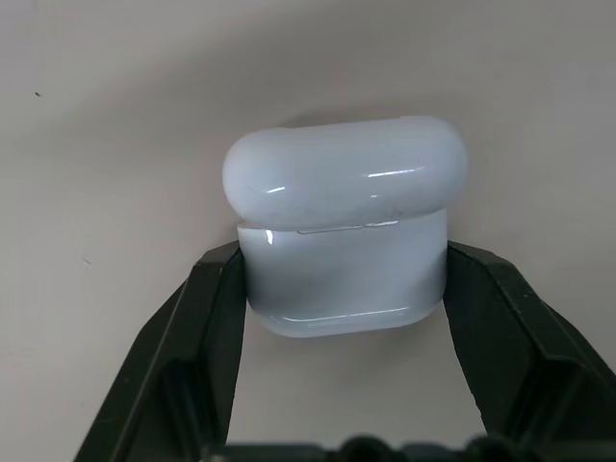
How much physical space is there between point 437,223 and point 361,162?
0.95 inches

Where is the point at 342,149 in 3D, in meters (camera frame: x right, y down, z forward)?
(0.007, -0.016, 0.075)

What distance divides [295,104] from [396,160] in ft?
0.108

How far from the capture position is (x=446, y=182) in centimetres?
7.6

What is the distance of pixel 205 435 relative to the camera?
0.067m

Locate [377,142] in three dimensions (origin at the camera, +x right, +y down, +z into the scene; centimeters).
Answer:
(1.4, -1.8, 7.5)

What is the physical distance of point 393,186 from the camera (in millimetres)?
75

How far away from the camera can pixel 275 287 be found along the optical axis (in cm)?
8.6

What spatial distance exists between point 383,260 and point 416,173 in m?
0.021

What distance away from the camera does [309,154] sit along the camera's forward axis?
0.243ft

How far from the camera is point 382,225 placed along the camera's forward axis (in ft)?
0.271

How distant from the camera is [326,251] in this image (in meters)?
0.084

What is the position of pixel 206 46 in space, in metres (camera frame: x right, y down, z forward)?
(-0.024, -0.045, 0.090)

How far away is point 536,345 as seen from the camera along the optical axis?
61 millimetres

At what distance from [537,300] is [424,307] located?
0.084 feet

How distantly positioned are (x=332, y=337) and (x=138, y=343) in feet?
0.167

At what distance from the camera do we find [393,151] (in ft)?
0.246
